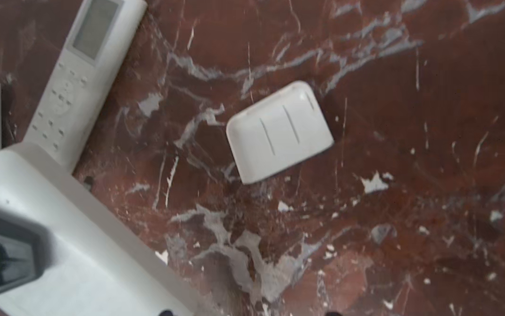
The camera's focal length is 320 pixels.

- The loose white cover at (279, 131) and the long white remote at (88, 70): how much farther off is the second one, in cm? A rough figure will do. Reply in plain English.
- Just about 5 cm.
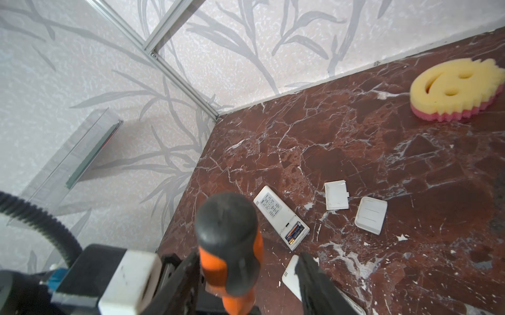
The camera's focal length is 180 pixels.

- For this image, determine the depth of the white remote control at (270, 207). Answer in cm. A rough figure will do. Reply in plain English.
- Maybe 43 cm.
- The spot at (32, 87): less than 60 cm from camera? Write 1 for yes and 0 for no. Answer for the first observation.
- 1
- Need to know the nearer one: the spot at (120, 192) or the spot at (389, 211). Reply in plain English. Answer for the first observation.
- The spot at (389, 211), I think.
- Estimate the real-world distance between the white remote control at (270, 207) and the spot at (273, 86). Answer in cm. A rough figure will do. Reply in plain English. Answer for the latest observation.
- Just about 46 cm.
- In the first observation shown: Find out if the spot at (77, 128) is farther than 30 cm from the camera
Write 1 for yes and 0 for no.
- 0
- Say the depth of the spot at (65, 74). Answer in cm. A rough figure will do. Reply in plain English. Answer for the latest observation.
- Close to 57 cm.
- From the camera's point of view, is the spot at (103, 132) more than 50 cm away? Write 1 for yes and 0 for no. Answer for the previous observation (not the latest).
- 0
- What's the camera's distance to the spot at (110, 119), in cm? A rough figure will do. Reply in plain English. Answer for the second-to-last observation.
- It's about 24 cm away.
